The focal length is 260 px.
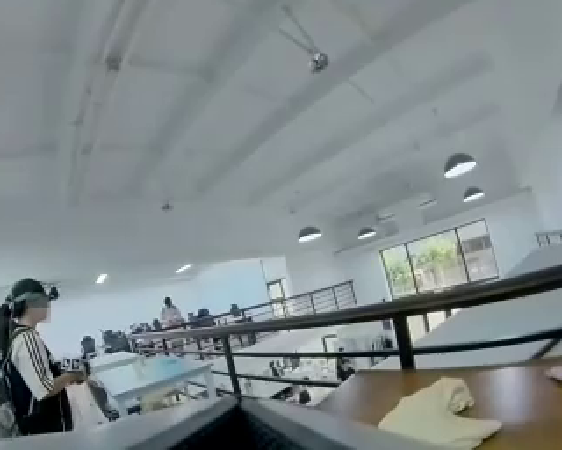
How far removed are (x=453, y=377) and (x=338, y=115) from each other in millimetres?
4118

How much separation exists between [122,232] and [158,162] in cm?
142.8

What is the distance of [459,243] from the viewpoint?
19.403 feet

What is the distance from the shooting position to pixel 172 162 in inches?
163.38

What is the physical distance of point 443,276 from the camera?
19.486ft

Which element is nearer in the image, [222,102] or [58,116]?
[58,116]

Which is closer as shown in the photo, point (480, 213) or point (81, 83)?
point (81, 83)

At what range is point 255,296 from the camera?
20.180 feet

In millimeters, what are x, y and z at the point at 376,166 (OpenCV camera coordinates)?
(2117, -1329, 5887)

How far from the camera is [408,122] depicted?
457.8cm

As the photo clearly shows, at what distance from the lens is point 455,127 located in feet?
16.113

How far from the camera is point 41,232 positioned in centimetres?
329.6

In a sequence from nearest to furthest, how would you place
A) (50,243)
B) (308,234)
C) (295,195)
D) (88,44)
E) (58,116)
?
(88,44)
(58,116)
(50,243)
(308,234)
(295,195)

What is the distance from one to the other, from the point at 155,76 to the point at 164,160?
1572 mm

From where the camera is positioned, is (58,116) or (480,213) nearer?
(58,116)

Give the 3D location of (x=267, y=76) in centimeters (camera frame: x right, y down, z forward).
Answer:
(-12.5, -182.7, 315.2)

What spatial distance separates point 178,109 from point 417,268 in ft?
19.989

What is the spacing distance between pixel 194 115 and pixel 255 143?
1253mm

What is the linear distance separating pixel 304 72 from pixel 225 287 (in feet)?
15.675

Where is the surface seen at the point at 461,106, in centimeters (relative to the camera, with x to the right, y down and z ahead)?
(317.7, -216.5, 428.1)

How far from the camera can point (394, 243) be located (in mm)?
6561

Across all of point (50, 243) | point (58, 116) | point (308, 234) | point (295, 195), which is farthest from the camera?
point (295, 195)

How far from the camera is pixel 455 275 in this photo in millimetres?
5856
